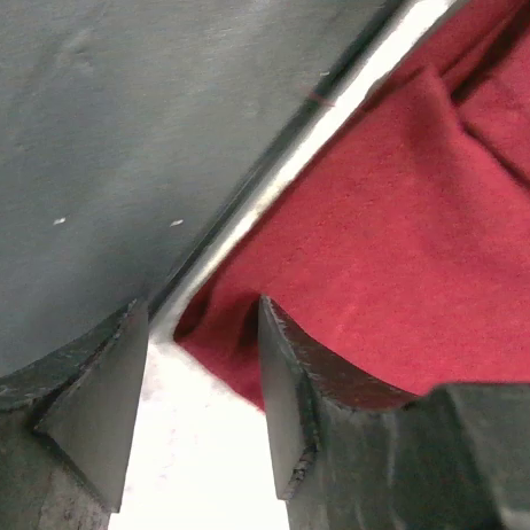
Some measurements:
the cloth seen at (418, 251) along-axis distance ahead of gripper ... 1.6 centimeters.
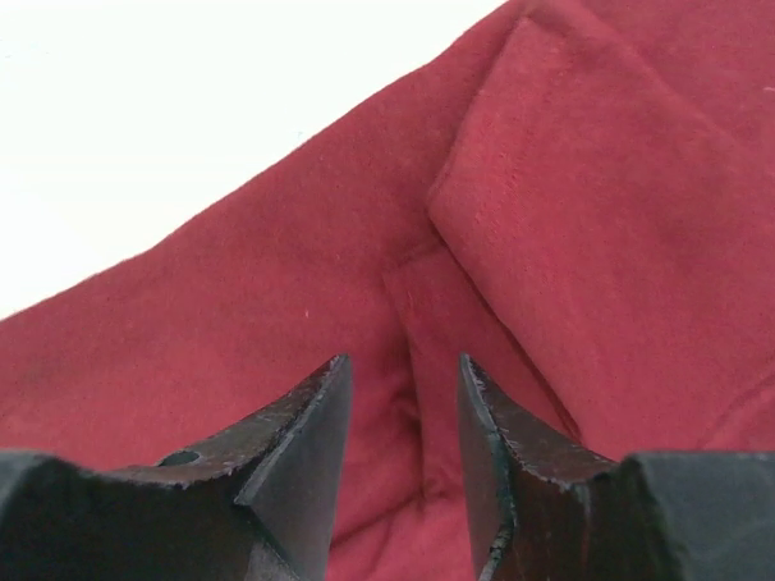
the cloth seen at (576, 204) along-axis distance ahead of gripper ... 5.3 centimeters.
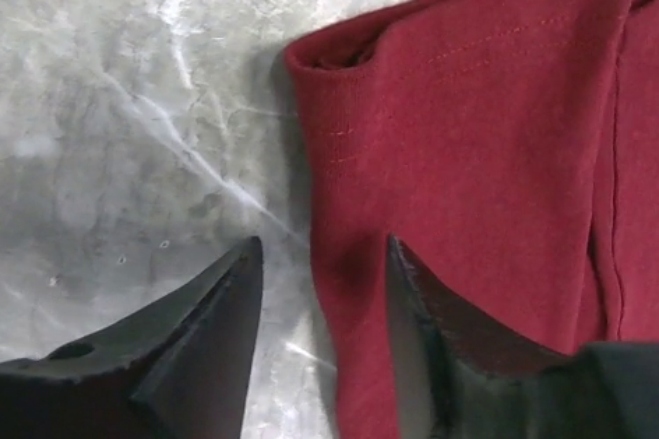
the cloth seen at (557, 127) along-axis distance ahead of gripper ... 4.2 centimeters.
